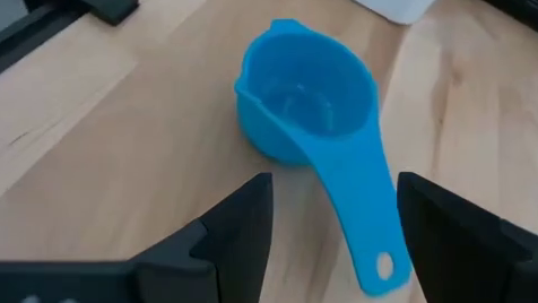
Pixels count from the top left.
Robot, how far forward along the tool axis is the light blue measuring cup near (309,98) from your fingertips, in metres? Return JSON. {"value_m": 0.108}
